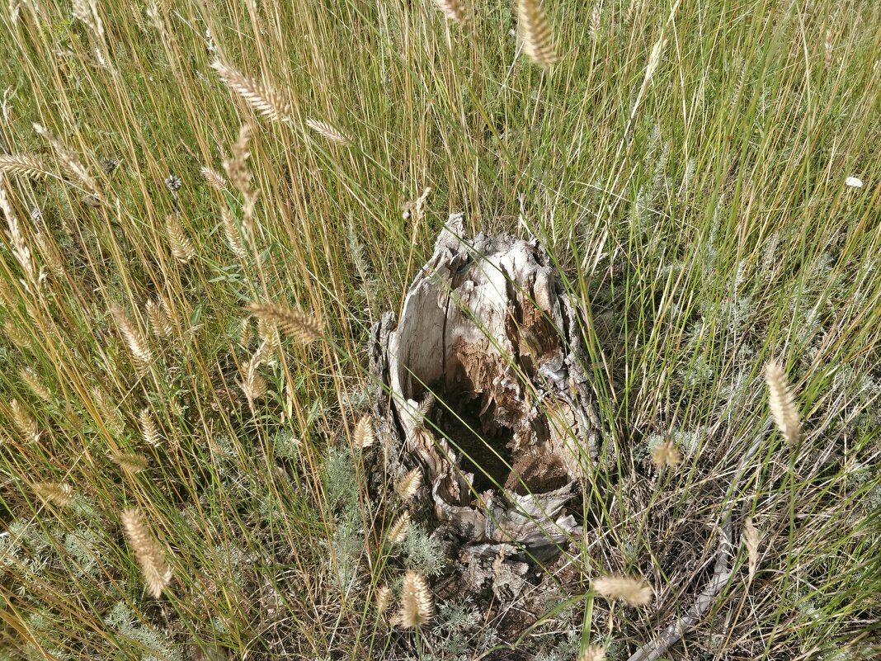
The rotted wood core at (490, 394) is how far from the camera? 697 mm
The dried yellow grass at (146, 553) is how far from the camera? 393 mm
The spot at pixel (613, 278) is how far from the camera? 796 mm
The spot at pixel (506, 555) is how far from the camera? 598 mm
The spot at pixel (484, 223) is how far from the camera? 829 mm
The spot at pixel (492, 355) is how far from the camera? 693 mm
